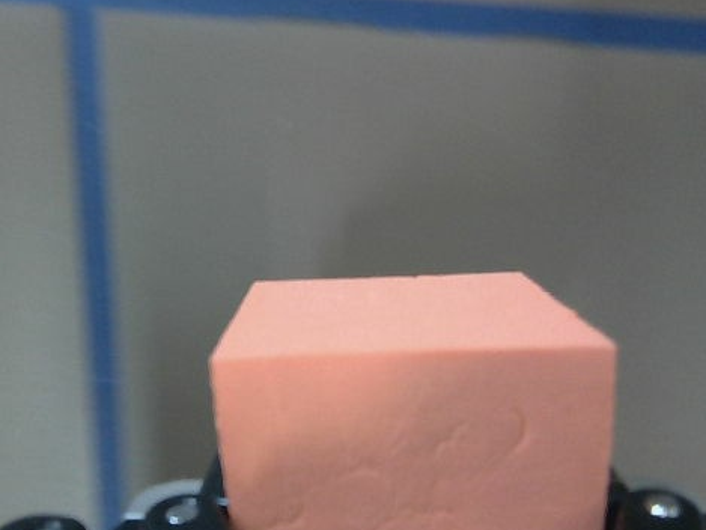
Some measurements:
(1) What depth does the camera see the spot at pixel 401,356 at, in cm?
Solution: ~10.8 centimeters
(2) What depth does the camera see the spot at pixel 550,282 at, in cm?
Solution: ~22.5 centimeters
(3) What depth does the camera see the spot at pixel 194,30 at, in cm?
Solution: ~21.4 centimeters
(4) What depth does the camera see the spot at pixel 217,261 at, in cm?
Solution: ~22.5 centimeters
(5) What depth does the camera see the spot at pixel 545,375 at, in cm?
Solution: ~10.9 centimeters
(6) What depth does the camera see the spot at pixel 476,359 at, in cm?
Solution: ~10.9 centimeters
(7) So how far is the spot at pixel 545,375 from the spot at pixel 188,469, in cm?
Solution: ~15.9 centimeters
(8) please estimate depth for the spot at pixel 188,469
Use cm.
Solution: ~23.4 centimeters
